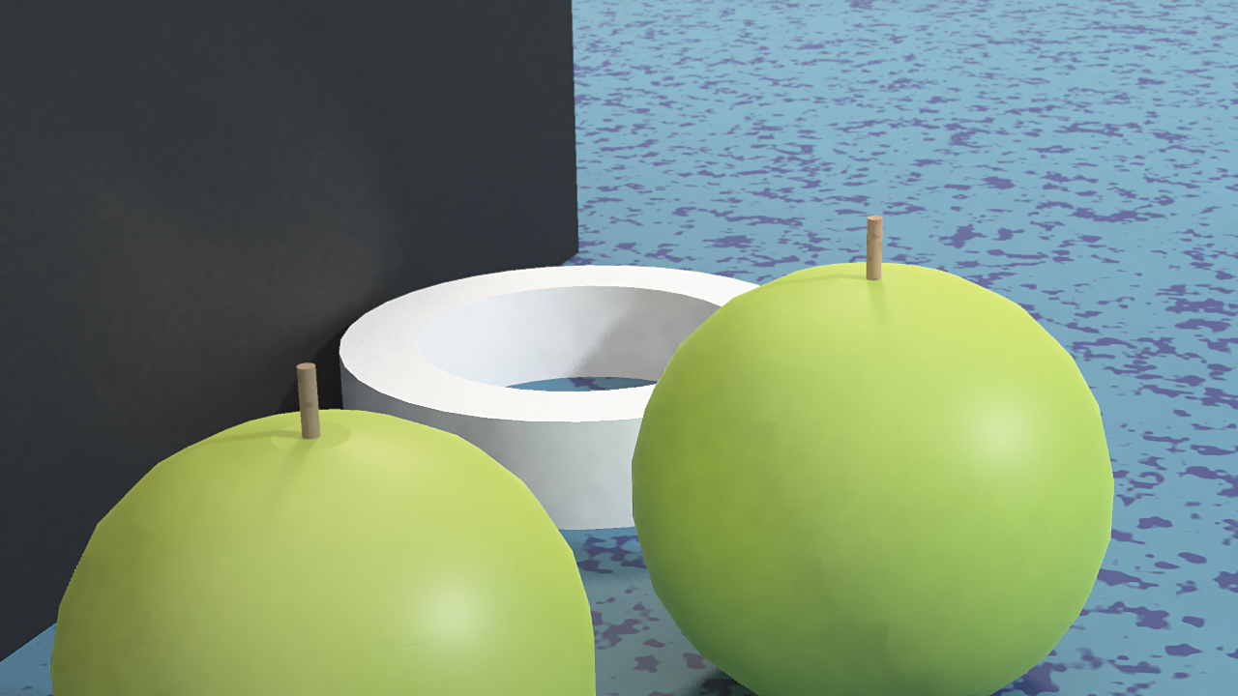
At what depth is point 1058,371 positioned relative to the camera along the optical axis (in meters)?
0.31

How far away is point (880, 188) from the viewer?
2.197 feet

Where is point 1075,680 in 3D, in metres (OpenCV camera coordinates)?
(0.080, 0.058, 0.345)

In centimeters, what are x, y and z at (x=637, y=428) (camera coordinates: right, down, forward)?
(0.4, 1.7, 40.3)

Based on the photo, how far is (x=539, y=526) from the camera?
0.27 metres

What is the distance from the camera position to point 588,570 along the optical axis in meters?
0.39

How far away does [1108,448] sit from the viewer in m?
0.45

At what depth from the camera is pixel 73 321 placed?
369mm

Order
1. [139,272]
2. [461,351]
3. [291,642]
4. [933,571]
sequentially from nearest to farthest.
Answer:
[291,642]
[933,571]
[139,272]
[461,351]

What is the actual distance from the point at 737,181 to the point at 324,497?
17.41 inches

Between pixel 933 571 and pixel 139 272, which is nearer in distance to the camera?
pixel 933 571

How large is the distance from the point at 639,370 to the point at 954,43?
479 mm

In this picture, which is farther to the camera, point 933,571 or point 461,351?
point 461,351

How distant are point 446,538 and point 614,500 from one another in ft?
0.50

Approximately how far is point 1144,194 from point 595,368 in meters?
0.25

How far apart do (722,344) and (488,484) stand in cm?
6.1

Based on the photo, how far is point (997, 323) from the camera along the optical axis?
313 mm

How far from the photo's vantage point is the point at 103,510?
385 mm

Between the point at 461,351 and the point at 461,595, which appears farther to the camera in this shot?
the point at 461,351

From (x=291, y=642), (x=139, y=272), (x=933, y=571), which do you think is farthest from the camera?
(x=139, y=272)

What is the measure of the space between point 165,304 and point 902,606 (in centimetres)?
17.4

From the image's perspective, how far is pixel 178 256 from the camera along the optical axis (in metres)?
0.40

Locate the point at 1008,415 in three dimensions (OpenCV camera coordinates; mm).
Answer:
(59, 10, 300)
